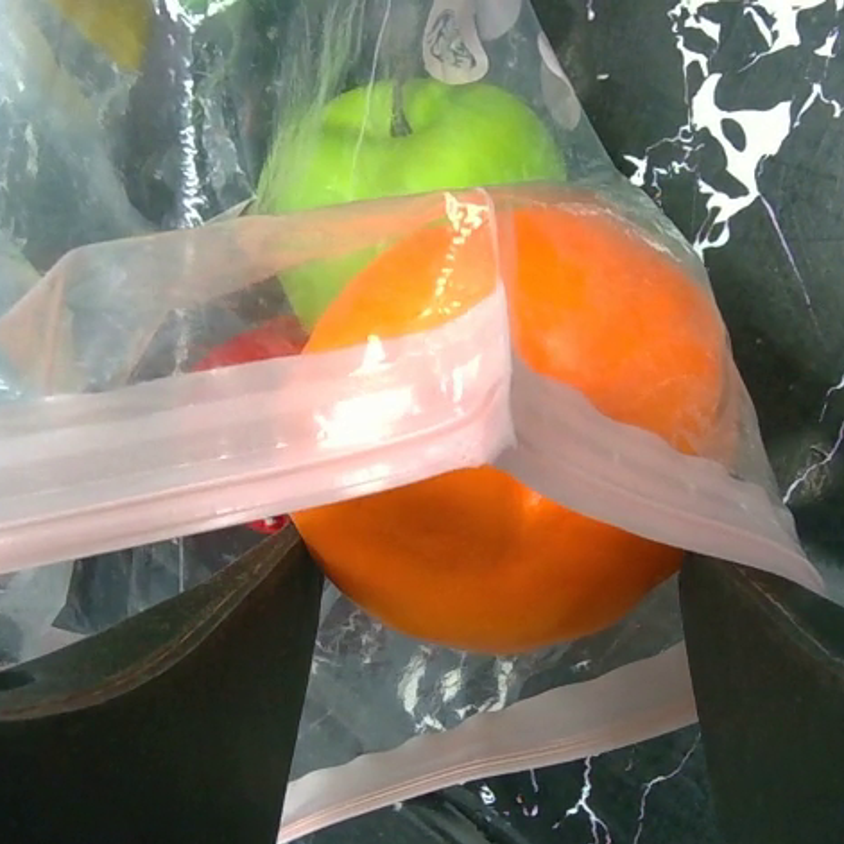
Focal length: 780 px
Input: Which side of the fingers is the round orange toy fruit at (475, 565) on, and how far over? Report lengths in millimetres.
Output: About 4 millimeters left.
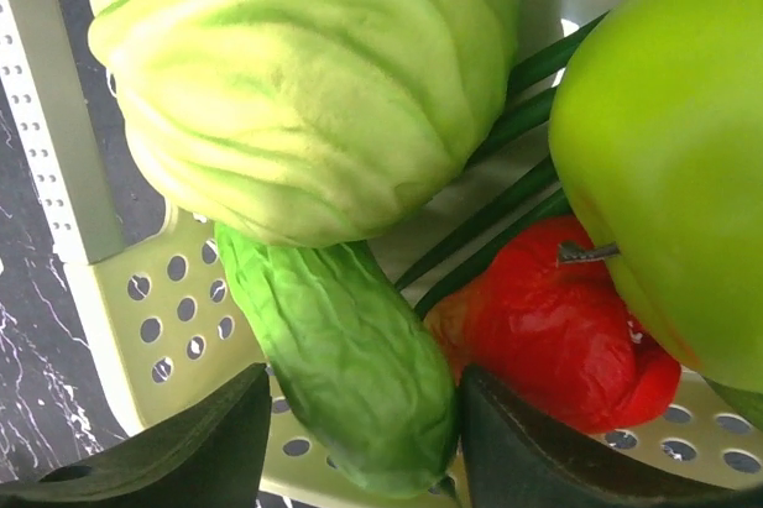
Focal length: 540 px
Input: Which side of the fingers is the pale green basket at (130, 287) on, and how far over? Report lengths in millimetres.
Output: About 68 millimeters left.
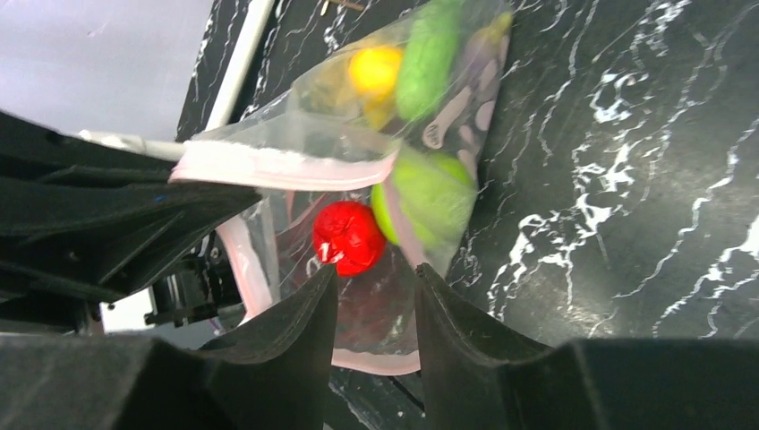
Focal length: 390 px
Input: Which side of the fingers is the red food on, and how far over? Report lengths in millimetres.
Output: About 20 millimeters left.
